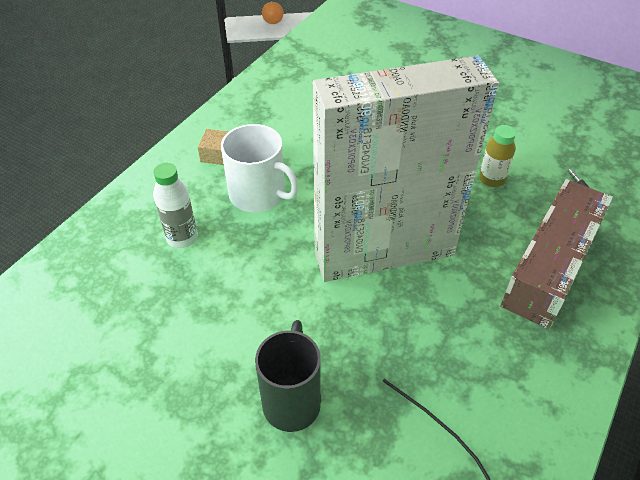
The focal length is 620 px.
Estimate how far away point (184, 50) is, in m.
2.58
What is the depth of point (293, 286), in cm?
85.0
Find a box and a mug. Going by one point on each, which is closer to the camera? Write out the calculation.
Box: pixel (396, 162), depth ~ 71.4 cm
Mug: pixel (256, 178), depth ~ 88.8 cm
Depths: 71.4 < 88.8
Answer: box
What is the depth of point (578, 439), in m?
0.71
